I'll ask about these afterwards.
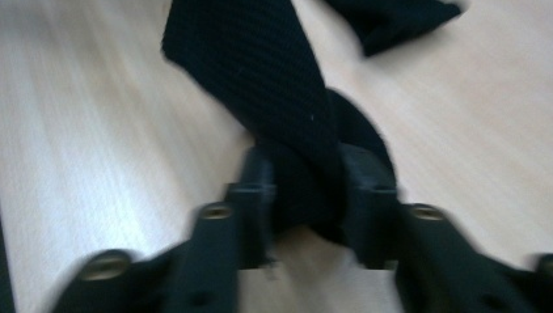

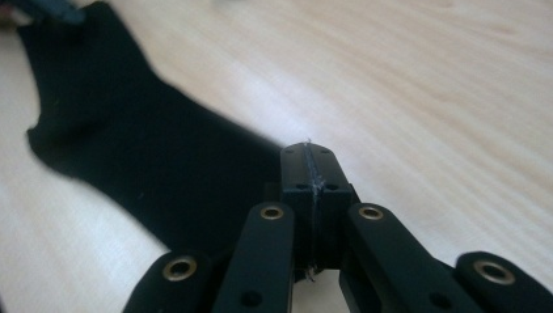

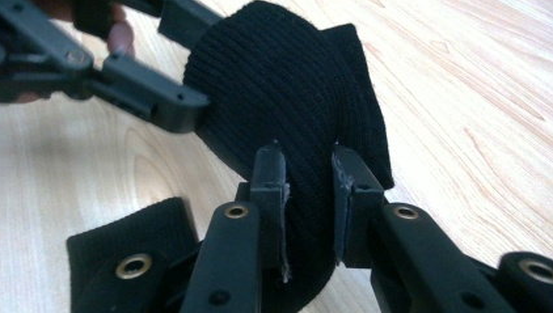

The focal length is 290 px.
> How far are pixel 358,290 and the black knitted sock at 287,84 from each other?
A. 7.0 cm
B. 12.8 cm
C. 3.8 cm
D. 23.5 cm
B
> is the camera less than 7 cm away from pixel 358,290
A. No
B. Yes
A
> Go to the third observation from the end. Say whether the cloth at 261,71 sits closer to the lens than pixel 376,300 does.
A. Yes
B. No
A
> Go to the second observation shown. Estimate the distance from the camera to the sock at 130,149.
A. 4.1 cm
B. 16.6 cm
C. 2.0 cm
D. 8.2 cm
B
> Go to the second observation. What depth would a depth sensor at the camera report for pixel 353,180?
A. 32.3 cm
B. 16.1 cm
B
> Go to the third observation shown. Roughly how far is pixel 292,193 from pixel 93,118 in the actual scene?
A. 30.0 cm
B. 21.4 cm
B
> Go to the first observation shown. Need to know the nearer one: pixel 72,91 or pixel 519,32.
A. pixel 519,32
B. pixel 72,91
B
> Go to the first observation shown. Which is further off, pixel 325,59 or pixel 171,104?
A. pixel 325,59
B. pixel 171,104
A
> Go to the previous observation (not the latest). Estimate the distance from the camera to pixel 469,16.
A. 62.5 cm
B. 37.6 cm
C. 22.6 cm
C
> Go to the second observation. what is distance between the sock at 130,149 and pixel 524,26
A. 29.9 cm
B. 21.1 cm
A
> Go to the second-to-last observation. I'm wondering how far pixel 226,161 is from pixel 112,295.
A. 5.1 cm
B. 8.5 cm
B
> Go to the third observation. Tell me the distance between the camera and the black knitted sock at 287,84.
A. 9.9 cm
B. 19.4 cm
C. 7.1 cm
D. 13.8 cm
A
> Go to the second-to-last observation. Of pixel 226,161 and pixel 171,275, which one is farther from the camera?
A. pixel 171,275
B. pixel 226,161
B
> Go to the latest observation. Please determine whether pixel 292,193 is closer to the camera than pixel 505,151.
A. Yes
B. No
A
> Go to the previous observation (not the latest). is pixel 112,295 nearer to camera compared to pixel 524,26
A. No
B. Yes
B
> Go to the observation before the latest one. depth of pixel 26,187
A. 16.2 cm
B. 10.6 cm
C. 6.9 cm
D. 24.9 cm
A
